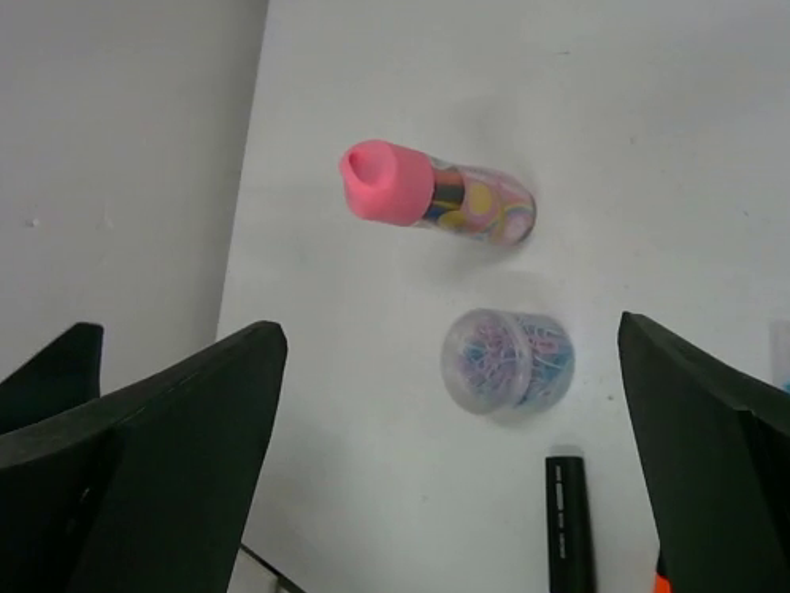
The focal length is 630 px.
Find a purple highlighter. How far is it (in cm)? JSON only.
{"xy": [570, 538], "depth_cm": 33.9}
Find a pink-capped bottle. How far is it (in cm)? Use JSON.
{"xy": [397, 186], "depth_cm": 31.1}
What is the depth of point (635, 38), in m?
0.364
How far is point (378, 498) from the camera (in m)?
0.460
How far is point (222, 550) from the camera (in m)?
0.114
